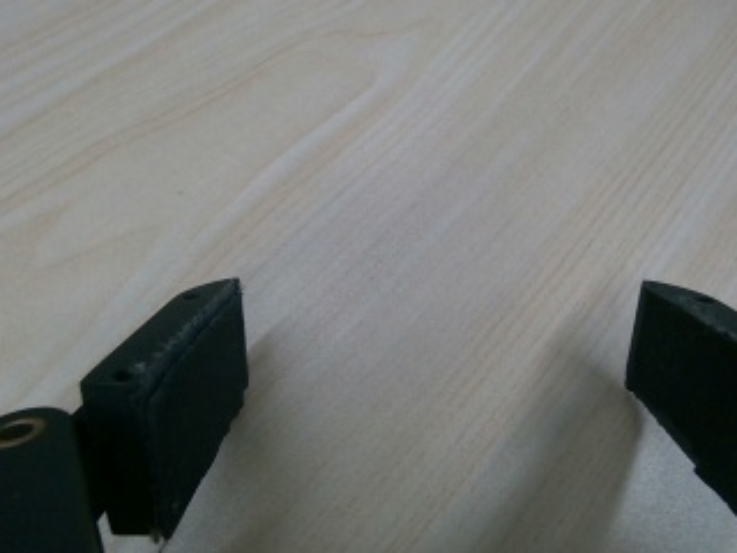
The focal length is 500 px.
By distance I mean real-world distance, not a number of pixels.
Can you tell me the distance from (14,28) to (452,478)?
17.7cm

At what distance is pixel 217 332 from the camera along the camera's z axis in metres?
0.080

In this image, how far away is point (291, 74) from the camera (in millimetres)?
144

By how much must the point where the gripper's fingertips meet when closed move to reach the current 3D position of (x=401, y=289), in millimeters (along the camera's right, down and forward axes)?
(-8, -5, 0)

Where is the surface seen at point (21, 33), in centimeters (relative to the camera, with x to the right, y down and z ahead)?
(-10.3, -7.3, 15.4)

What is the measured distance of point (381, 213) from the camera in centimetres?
12.3

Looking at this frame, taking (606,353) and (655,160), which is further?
(655,160)

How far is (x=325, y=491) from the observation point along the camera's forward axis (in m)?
0.095

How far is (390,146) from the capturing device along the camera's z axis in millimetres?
132

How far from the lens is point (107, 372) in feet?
0.205

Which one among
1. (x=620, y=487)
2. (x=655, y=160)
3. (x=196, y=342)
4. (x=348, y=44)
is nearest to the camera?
(x=196, y=342)

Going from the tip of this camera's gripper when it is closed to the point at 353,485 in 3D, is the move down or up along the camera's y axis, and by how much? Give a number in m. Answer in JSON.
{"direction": "down", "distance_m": 0.032}

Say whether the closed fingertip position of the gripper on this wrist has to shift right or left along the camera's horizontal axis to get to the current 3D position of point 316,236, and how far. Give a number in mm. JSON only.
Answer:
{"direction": "left", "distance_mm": 28}

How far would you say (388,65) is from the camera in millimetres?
145

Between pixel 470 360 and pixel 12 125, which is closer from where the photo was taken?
pixel 470 360

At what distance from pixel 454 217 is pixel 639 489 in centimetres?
7.0

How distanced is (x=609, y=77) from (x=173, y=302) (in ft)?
0.441

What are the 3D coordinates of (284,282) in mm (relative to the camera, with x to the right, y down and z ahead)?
(-19, 1, 115)

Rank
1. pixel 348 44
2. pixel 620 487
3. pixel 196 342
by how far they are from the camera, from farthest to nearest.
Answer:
pixel 348 44, pixel 620 487, pixel 196 342

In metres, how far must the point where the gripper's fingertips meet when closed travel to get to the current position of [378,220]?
0.026

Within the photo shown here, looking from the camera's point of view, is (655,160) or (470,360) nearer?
(470,360)

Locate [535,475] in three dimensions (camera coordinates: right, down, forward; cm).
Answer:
(3.2, 3.9, 9.5)

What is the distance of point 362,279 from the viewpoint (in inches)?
4.51

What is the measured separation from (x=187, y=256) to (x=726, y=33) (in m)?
0.175

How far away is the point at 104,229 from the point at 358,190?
0.061m

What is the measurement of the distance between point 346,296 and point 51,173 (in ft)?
0.271

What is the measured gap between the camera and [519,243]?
0.118 meters
